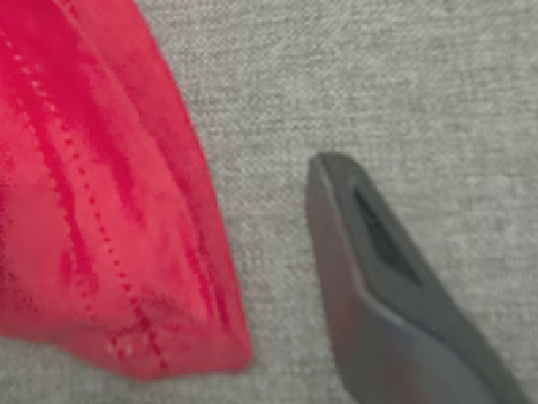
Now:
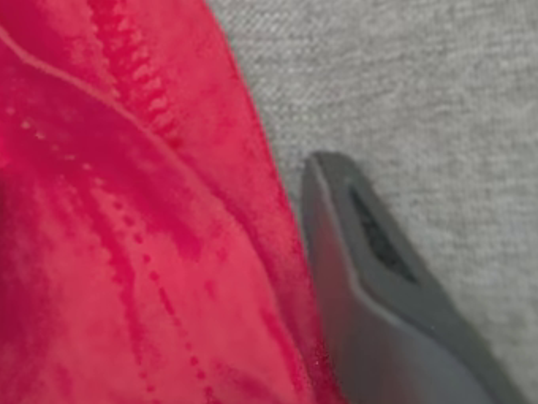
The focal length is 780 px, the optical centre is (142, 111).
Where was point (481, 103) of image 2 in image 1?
[345, 62]
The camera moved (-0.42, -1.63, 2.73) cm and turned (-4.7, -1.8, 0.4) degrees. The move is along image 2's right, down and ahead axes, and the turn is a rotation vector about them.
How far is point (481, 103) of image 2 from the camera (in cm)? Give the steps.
Match in image 1: (345, 62)
Lens distortion: small
With the camera's turn undone = (345, 62) rotated by (4.7, 1.8, -0.4) degrees = (373, -5)
Parallax in x = 373 − 481 = -108 px
Pixels from centre = 373 − 142 = 231 px
Depth = (focal length × move right − pixels from centre × move ahead) ÷ parallax = (780 × (-0.42) − 231 × 2.73) ÷ (-108) = (-327.6 − 630.63) ÷ (-108) = -958.23 ÷ (-108) = 8.9 cm
